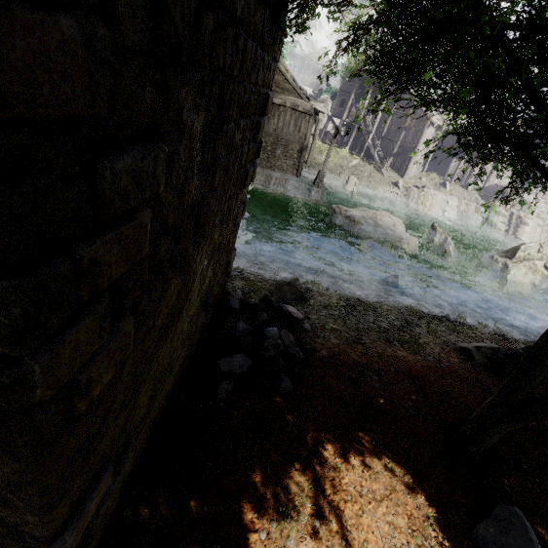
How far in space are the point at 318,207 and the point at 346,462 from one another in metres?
22.9

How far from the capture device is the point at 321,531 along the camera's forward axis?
4.18 m

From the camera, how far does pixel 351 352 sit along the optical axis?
26.5 ft

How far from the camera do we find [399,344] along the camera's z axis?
9139mm

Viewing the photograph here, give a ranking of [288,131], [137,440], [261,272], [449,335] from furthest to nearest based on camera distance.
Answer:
[288,131] > [261,272] > [449,335] > [137,440]

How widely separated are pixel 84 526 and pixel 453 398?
7.29 m

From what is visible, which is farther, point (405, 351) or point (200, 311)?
point (405, 351)

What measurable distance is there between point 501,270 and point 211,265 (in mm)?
22683

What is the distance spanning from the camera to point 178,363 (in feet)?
16.5

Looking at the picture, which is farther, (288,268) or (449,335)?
(288,268)

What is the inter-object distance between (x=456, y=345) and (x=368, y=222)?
12.7m

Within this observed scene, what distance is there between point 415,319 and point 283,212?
13.9 meters

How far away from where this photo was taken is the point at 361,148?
40.3 meters

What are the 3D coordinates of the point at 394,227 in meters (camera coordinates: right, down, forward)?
(8.59, -3.30, 21.97)

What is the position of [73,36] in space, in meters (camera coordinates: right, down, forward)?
(-0.69, -0.82, 1.13)

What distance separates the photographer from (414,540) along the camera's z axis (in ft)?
14.1

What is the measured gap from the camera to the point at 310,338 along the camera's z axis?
27.3 ft

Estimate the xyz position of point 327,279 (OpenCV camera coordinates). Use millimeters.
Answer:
(2422, 244, 14077)

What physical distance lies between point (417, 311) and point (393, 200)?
74.4 ft

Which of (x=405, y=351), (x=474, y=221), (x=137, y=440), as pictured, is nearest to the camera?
(x=137, y=440)

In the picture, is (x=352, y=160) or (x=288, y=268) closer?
(x=288, y=268)

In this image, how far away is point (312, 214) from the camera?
79.9 ft

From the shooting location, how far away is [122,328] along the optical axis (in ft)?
7.52
